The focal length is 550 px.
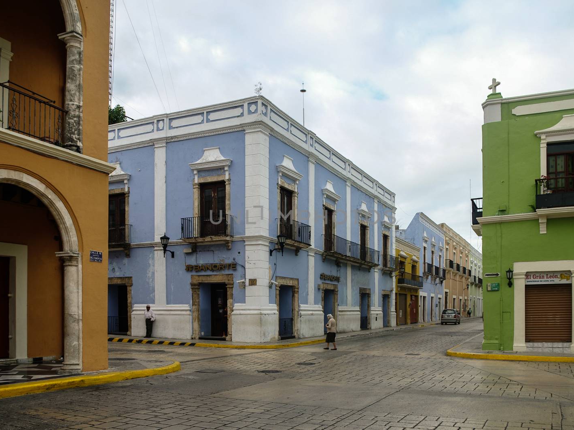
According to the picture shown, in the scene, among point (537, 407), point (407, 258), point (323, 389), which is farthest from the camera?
point (407, 258)

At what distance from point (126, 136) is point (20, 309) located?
44.4 feet

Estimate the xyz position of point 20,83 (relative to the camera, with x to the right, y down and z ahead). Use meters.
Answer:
(-5.72, -2.84, 12.02)

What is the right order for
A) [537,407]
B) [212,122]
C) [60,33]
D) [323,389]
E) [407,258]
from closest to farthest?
[537,407], [323,389], [60,33], [212,122], [407,258]

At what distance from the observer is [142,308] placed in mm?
23149

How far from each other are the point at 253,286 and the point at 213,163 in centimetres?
514

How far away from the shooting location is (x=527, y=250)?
1680 centimetres

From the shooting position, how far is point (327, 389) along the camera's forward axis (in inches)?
387

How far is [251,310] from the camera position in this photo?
20.6 m

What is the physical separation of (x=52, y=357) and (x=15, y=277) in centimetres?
201

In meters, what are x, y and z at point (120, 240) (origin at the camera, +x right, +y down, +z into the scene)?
(-7.15, 1.09, 23.94)

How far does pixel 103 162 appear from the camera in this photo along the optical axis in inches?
459

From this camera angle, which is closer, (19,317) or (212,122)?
(19,317)

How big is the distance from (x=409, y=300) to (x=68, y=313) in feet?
110

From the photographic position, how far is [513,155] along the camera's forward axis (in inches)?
671

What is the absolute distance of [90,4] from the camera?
11.7 meters

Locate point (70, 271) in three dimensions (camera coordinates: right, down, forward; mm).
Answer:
(-4196, 1095, 10824)

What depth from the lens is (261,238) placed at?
68.4 feet

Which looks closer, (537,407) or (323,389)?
(537,407)

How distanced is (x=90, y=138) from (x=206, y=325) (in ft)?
39.9

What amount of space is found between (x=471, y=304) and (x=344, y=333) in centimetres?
4437

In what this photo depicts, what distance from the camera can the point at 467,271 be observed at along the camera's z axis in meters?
63.2
